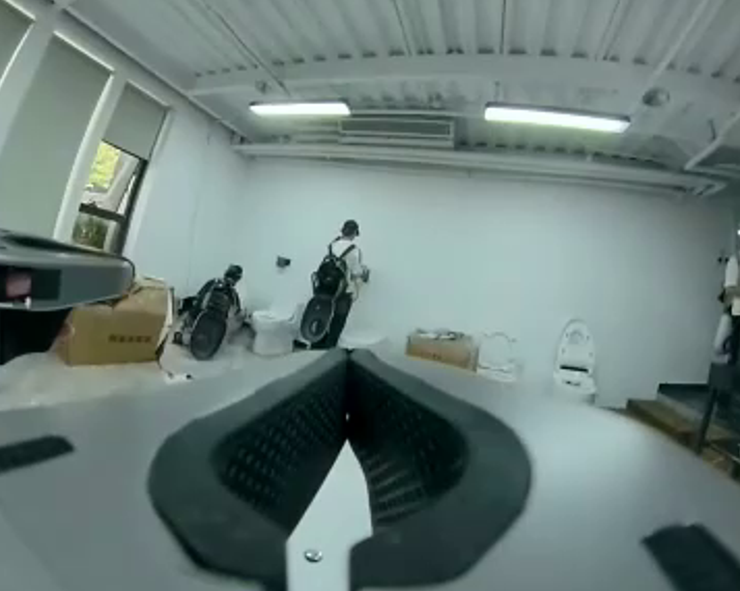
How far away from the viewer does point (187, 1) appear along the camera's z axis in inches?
56.28

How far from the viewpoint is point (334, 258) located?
292.8 cm

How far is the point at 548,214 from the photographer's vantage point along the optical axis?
9.746ft

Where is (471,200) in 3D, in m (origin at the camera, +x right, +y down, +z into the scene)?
(1.119, -0.993, 3.206)

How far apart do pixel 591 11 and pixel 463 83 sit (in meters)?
1.165

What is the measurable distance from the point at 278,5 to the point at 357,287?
2.560 metres

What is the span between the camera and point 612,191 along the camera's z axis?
2749 mm

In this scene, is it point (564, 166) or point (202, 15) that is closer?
point (202, 15)

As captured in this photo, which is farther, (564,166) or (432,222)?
(432,222)

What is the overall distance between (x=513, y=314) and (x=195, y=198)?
12.847 feet

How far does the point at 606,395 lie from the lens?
2814mm

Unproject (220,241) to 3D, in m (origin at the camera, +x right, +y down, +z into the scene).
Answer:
(-2.059, -0.667, 4.017)

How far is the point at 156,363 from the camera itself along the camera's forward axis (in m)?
2.278

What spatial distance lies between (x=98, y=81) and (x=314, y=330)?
3330 mm

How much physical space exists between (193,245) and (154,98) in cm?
187.4

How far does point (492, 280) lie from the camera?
3150 millimetres

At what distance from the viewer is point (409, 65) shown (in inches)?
74.65

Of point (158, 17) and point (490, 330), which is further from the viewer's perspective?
point (490, 330)

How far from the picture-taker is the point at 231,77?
94.18 inches

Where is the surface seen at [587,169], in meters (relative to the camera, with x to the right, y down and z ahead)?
(2.131, -1.085, 2.513)

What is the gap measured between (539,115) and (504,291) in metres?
1.758
